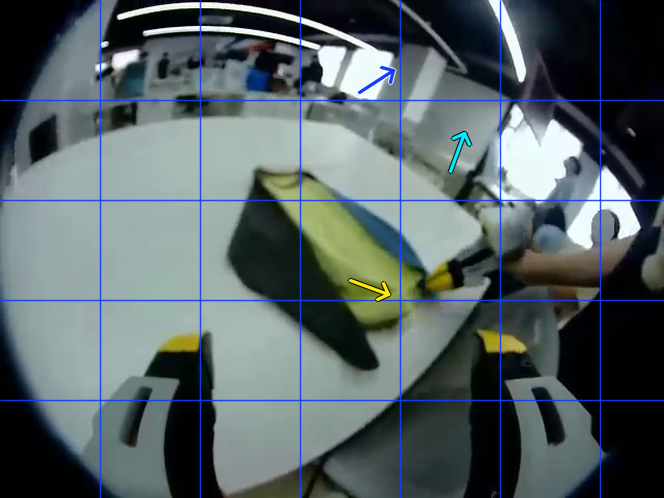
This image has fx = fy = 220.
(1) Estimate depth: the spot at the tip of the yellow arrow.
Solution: 0.30 m
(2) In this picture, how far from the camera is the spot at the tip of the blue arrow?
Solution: 3.39 m
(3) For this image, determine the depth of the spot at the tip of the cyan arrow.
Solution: 3.77 m
